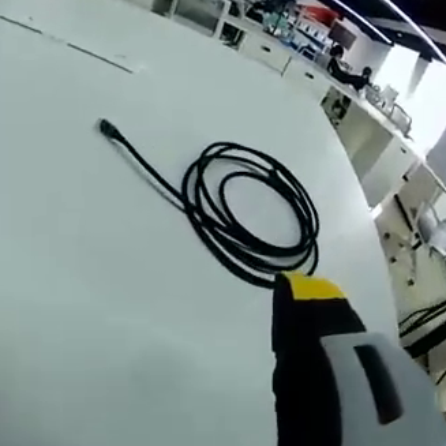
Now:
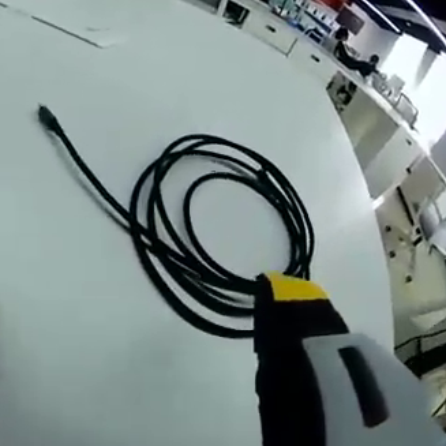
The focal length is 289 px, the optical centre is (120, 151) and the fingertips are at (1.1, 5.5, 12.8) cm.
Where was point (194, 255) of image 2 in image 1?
[235, 227]
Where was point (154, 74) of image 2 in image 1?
[177, 94]
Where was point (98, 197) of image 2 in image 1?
[158, 186]
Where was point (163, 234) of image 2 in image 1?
[209, 212]
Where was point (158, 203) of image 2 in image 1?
[203, 190]
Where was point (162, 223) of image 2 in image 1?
[208, 203]
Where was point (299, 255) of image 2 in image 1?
[308, 234]
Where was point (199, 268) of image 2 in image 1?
[240, 236]
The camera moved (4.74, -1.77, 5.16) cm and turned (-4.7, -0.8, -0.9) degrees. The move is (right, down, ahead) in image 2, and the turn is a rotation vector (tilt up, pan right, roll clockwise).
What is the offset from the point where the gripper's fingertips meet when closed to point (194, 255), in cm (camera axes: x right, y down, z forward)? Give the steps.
In image 1: (235, 227)
Lens distortion: noticeable, but triangulation still works here
Corrected for the turn = (235, 227) rotated by (4.7, 0.8, 0.9) degrees = (237, 204)
Disparity in y = 204 − 255 = -51 px
Pixels from centre = 204 − 151 = 53 px
Depth = (focal length × move down − pixels from centre × move ahead) / disparity = (289 × (-1.77) − 53 × 5.16) / (-51) = (-511.53 − 273.48) / (-51) = -785.01 / (-51) = 15.4 cm
Right of the camera ≈ 4.2 cm
Down from the camera ≈ 6.0 cm
Offset = (right, down, depth) − fingertips = (4.2, 6.0, 15.4) − (1.1, 5.5, 12.8) = (3.1, 0.5, 2.6) cm
Would the fingertips close on that exact spot? no
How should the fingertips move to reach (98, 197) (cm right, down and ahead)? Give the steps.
In image 1: (158, 186)
Lens distortion: small
Corrected for the turn = (158, 186) rotated by (4.7, 0.8, 0.9) degrees = (161, 163)
Disparity in x = 161 − 98 = 63 px
Pixels from centre = 161 − 120 = 41 px
Depth = (focal length × move right − pixels from centre × move ahead) / disparity = (289 × 4.74 − 41 × 5.16) / 63 = (1369.86 − 211.56) / 63 = 1158.3 / 63 = 18.4 cm
Right of the camera = (x − centre x) × depth / focal length = (98 − 120) × 18.4 / 289 = -1.4 cm
Down from the camera = (y − centre y) × depth / focal length = (197 − 151) × 18.4 / 289 = 2.9 cm
Offset = (right, down, depth) − fingertips = (-1.4, 2.9, 18.4) − (1.1, 5.5, 12.8) = (-2.5, -2.6, 5.6) cm
Would the fingertips close on that exact spot? no
